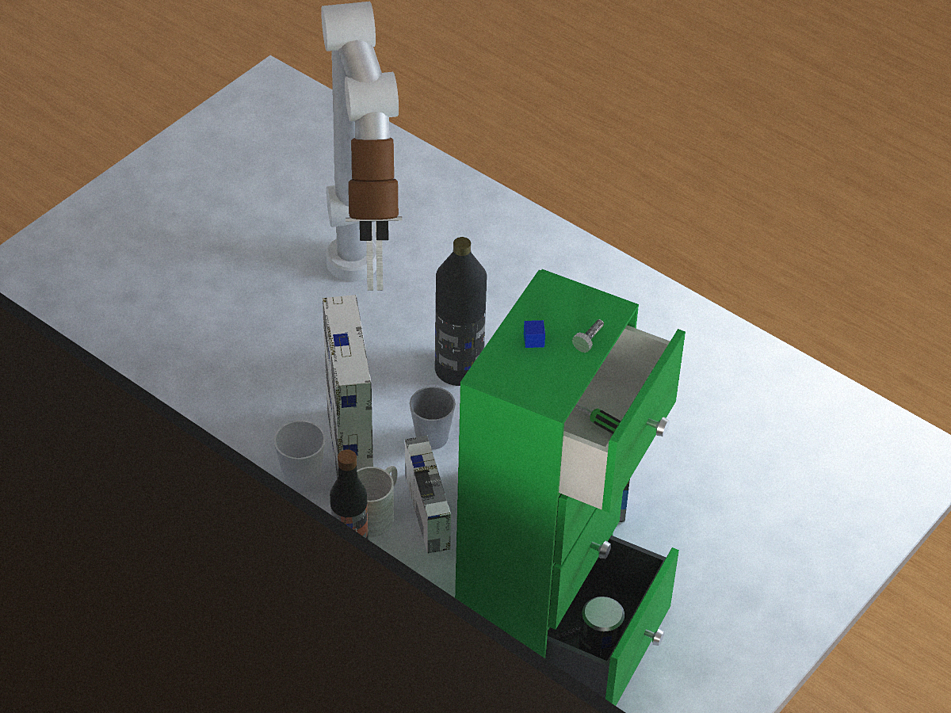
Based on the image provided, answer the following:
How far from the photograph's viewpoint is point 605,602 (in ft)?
10.707

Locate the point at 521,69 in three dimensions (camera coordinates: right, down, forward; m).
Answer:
(0.124, -0.779, 5.686)

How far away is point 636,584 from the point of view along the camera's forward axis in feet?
11.152

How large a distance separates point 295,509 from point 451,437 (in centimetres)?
85.4

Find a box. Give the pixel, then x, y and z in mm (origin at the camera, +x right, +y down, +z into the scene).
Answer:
[427,494], at (-79, 228, 3451)

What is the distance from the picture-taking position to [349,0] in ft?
19.281

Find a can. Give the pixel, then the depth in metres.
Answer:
(601, 627), 3.231 metres

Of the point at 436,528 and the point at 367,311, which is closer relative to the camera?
the point at 436,528

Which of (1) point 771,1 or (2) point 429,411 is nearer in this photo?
(2) point 429,411

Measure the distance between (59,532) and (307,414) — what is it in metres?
0.502

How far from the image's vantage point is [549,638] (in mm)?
3217

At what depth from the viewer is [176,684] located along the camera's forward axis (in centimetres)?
347.4

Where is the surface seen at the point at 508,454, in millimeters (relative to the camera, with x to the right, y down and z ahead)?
(46, 137, 2931)

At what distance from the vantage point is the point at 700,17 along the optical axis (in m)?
5.860

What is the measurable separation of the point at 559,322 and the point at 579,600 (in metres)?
0.639

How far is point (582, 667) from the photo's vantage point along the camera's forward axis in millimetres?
3218

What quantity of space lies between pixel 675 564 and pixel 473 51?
8.844 ft

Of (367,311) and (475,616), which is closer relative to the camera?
(475,616)

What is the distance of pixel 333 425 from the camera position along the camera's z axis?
355.4 centimetres
